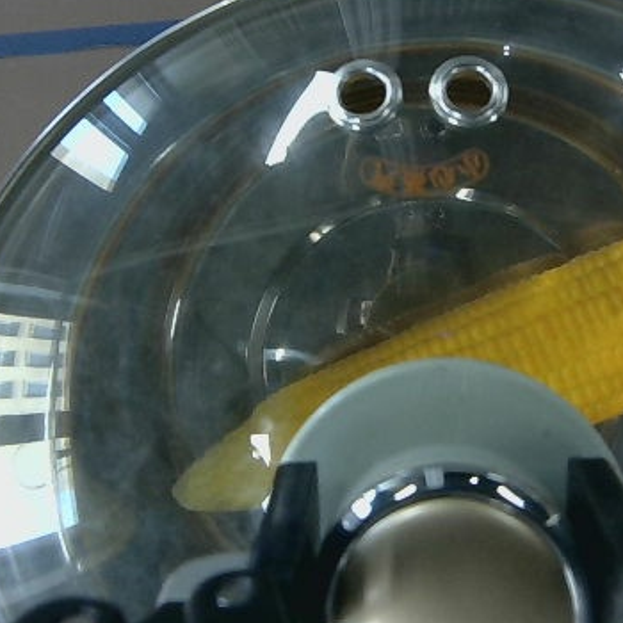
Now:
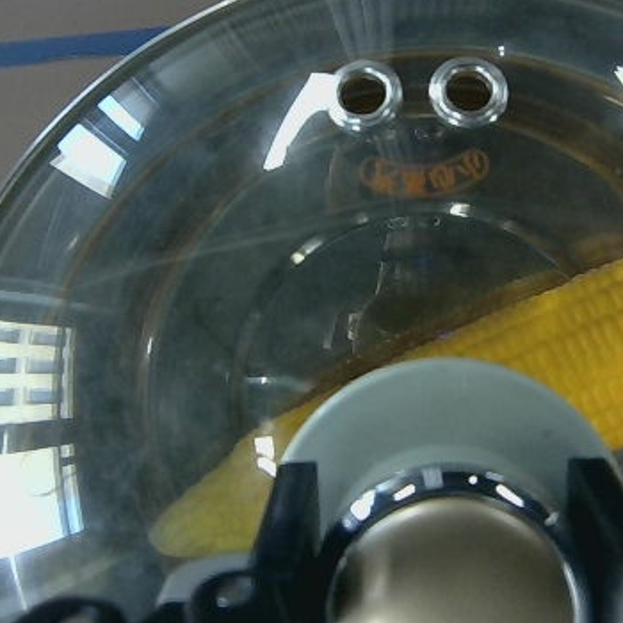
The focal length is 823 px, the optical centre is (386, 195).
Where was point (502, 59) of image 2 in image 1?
[505, 58]
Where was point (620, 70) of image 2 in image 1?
[622, 69]
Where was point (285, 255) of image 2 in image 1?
[301, 234]
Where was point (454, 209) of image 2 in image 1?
[461, 193]
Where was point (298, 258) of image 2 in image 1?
[313, 238]
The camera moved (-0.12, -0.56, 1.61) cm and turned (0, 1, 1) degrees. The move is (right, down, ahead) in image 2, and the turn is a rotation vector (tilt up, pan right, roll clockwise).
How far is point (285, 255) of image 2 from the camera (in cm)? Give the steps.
Same point in image 1: (301, 234)
Lens distortion: small
With the camera's turn undone = (301, 234) rotated by (0, -1, -1) degrees = (287, 236)
Parallax in y = 236 - 255 = -19 px
Pixels from centre = 236 - 195 = 41 px
Depth = (focal length × move down - pixels from centre × move ahead) / parallax = (823 × (-0.56) - 41 × 1.61) / (-19) = (-460.88 - 66.01) / (-19) = -526.89 / (-19) = 27.7 cm
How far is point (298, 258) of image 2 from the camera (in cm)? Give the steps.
Same point in image 1: (313, 238)
Lens distortion: small
With the camera's turn undone = (313, 238) rotated by (0, -1, -1) degrees = (299, 239)
Parallax in y = 239 - 258 = -19 px
Pixels from centre = 239 - 195 = 44 px
Depth = (focal length × move down - pixels from centre × move ahead) / parallax = (823 × (-0.56) - 44 × 1.61) / (-19) = (-460.88 - 70.84) / (-19) = -531.72 / (-19) = 28.0 cm
